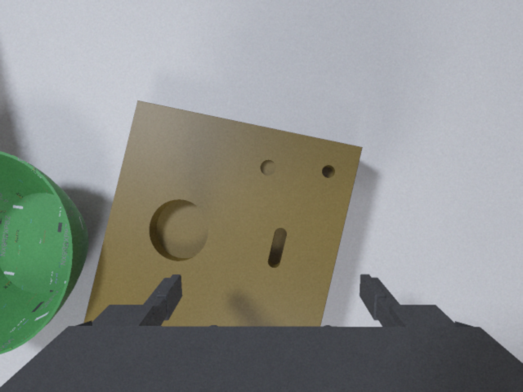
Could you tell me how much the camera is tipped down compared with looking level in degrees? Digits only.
83
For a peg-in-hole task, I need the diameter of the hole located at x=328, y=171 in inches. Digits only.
0.3
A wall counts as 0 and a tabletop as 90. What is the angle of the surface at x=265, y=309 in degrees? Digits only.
90
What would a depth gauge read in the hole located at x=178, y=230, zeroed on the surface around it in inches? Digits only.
0.4
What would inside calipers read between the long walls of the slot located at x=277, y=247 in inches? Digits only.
0.3
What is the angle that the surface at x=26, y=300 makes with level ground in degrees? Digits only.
56
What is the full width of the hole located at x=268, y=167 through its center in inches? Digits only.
0.4
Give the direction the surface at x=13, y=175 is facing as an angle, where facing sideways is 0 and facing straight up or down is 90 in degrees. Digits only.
30
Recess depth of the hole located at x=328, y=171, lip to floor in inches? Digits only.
0.3
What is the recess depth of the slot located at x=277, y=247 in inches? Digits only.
0.5
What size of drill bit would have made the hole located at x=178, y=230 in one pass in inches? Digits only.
1.7
